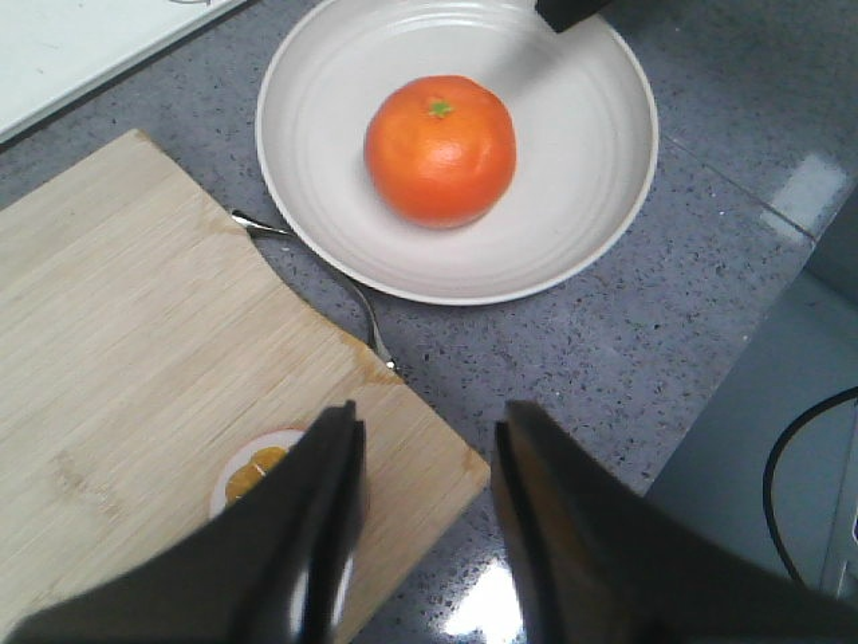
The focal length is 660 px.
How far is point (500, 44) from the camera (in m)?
0.393
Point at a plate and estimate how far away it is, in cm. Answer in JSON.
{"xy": [573, 87], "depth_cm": 38.4}
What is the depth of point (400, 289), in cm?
30.3
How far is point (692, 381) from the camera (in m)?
0.315
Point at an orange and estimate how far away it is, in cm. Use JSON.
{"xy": [439, 144], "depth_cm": 29.4}
